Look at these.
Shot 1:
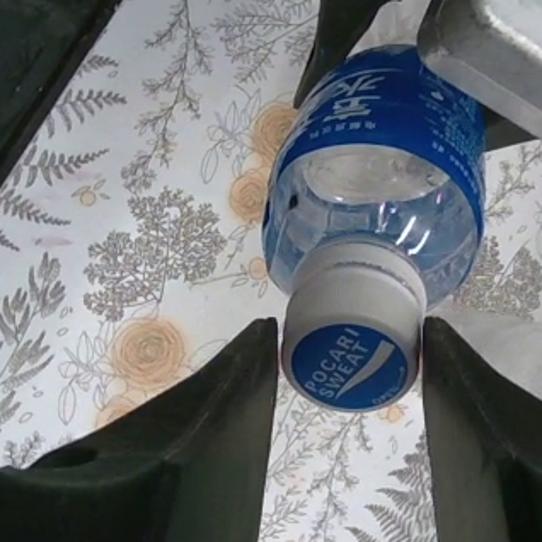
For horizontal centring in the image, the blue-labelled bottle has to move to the left.
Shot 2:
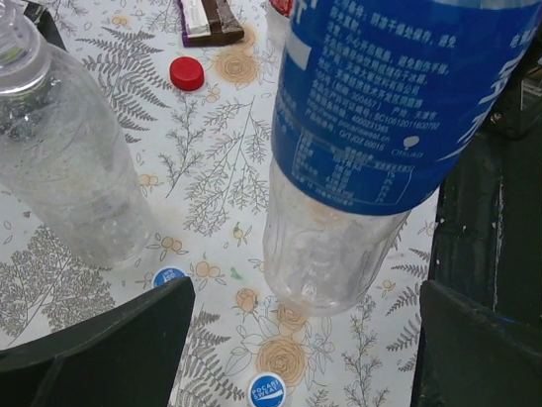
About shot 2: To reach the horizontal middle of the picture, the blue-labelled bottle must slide left.
